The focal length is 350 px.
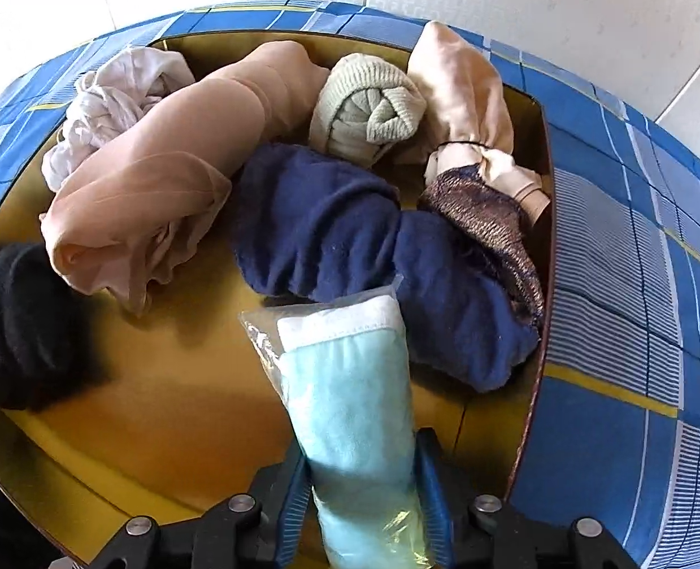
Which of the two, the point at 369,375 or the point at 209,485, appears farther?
the point at 209,485

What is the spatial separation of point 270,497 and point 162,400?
0.10 meters

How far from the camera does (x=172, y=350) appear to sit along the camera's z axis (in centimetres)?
14.9

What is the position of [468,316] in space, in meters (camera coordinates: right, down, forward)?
(0.041, 0.011, 0.116)

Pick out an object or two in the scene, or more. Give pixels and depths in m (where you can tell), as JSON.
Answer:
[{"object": "cream knit roll", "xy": [365, 103]}, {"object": "peach garment", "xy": [173, 176]}, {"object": "blue checked sheet", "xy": [653, 289]}, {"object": "white cloth", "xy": [111, 103]}, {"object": "gold tray", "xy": [173, 402], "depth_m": 0.139}, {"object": "clear bag", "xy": [354, 419]}]

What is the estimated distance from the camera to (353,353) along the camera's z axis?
89 millimetres

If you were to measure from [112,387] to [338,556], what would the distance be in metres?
0.14

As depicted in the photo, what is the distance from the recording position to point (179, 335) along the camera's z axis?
0.496 feet

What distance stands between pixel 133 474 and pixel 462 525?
0.15m

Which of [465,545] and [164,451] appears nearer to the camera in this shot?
[465,545]

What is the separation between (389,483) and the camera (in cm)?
9.0

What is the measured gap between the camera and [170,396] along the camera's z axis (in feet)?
0.46

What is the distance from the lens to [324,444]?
0.09 meters

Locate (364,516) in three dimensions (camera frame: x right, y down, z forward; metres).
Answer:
(0.004, 0.072, 0.091)

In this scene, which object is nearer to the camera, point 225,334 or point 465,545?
point 465,545

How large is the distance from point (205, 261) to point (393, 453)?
13.0 cm

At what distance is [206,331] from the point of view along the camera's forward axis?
15.3cm

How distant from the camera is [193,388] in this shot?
5.61 inches
